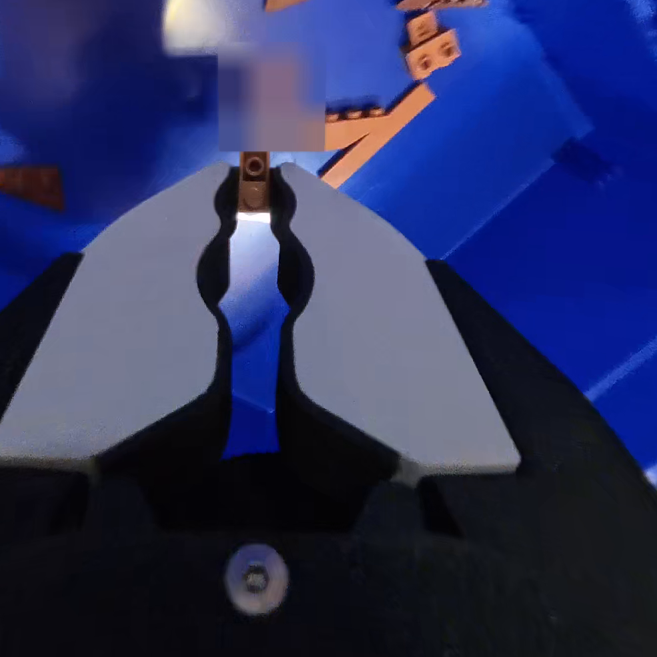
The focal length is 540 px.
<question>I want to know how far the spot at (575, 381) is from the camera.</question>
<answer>Looks like 7.5 inches.</answer>
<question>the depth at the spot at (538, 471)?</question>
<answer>Its depth is about 2.9 inches.</answer>
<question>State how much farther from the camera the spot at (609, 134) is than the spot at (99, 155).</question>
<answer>1.9 inches, approximately.</answer>
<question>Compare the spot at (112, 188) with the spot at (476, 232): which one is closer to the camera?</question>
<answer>the spot at (112, 188)</answer>
